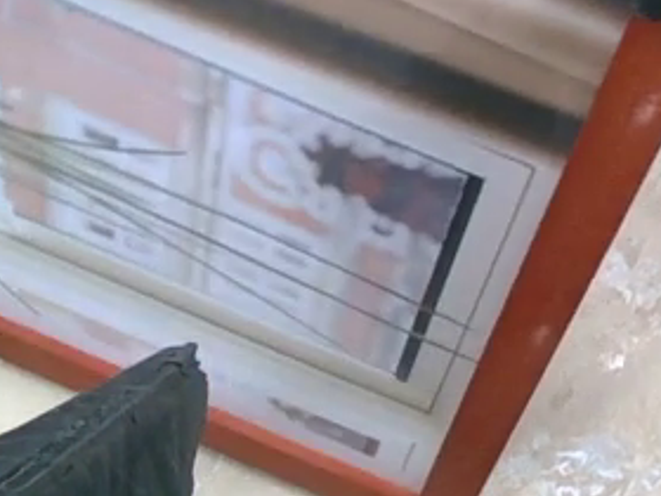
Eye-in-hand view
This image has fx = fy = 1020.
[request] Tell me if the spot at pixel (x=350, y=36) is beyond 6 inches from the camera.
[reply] yes
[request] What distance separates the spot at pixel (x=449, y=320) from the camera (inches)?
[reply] 12.5 inches
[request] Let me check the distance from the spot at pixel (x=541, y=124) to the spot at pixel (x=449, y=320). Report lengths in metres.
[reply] 0.087 metres
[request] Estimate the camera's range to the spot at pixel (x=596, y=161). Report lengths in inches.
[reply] 9.9 inches
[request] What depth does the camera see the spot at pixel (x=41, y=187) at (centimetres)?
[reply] 35.7 centimetres
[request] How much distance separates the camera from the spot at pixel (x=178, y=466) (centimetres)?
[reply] 14.3 centimetres
